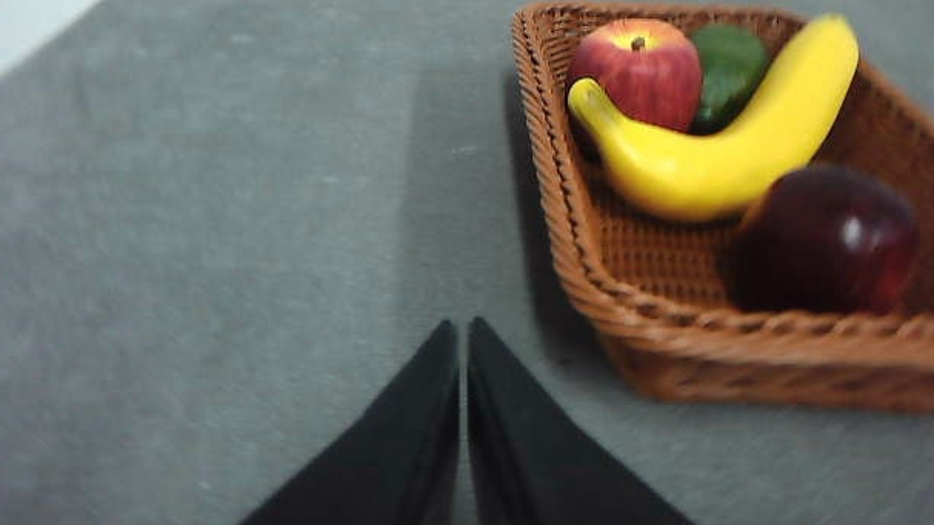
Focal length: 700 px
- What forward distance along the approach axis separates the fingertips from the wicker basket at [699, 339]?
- 7.1 centimeters
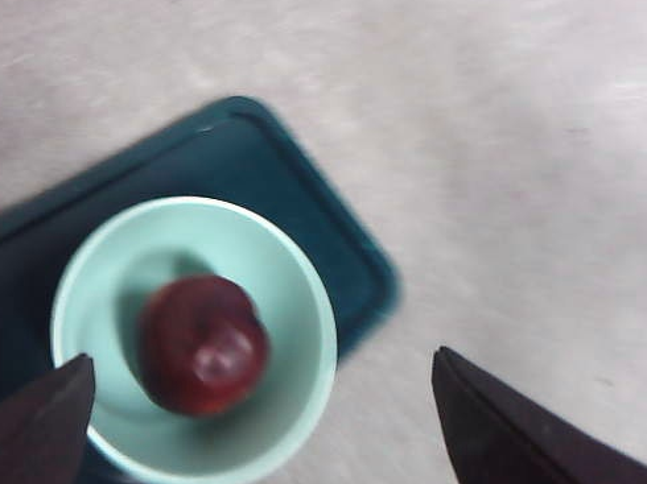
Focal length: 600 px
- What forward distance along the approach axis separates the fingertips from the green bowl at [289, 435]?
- 10.6 centimeters
